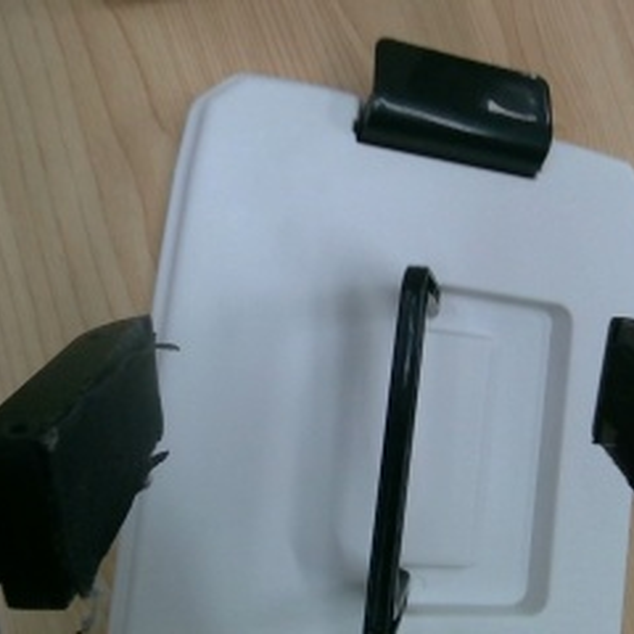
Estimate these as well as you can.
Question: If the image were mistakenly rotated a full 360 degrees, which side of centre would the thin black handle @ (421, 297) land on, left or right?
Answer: Right.

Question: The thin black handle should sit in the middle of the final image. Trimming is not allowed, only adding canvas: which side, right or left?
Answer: Right.

